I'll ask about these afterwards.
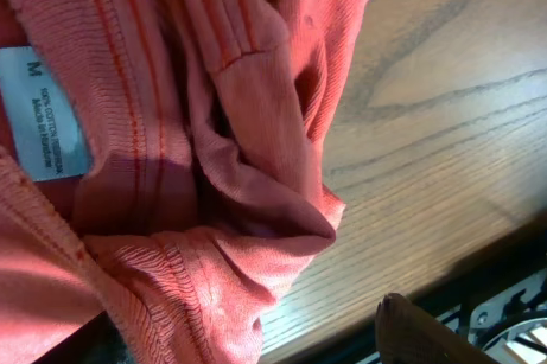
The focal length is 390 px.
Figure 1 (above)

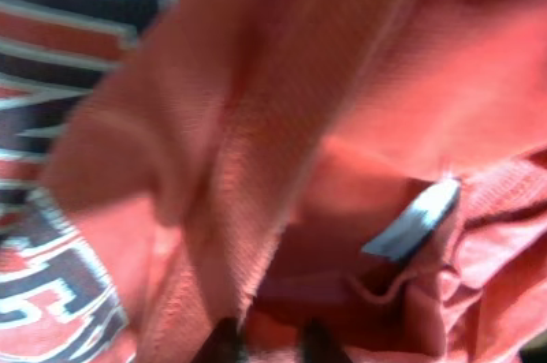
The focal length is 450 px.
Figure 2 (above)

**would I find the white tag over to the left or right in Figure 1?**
left

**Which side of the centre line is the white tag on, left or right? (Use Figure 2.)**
right

